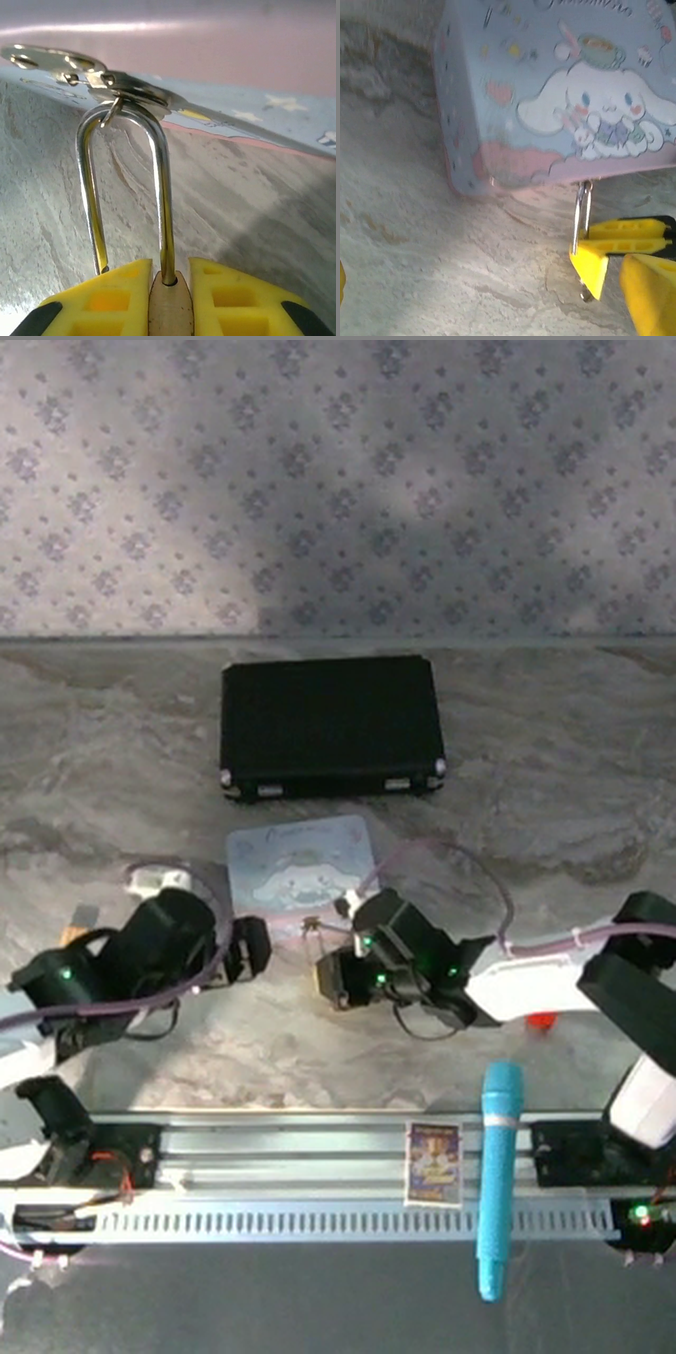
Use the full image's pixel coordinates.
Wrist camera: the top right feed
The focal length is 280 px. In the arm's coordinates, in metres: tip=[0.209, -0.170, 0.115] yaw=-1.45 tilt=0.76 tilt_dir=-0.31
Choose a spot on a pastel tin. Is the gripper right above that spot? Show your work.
Pastel tin: at (563, 105)
Spot straight below the gripper: (424, 253)
Offset right in the picture: about 0.060 m
Offset up in the picture: about 0.082 m
Picture right, in the arm's axes = (cos(yaw), sin(yaw)) = (cos(-1.45), sin(-1.45)) = (0.121, -0.993)
Picture up, in the arm's axes = (-sin(yaw), cos(yaw)) = (0.993, 0.121)
Move = offset right * picture right + offset up * picture up = 0.060 * (0.121, -0.993) + 0.082 * (0.993, 0.121) = (0.089, -0.050) m
New position = tip + move = (0.209, -0.170) + (0.089, -0.050) = (0.298, -0.220) m
Distance to move = sqrt(0.089^2 + (-0.050)^2) = 0.102 m
Lined up (within 0.02 m)? 0.102 >= 0.02, so no
